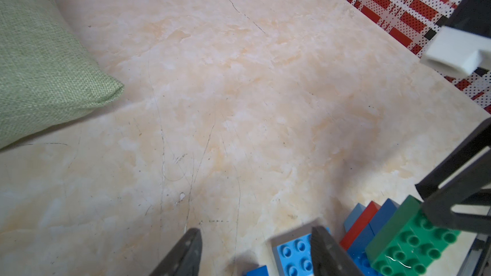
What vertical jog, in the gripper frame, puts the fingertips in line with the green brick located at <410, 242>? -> 5.0 centimetres down
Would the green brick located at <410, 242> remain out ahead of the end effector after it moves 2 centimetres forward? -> yes
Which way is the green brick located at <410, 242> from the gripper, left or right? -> right
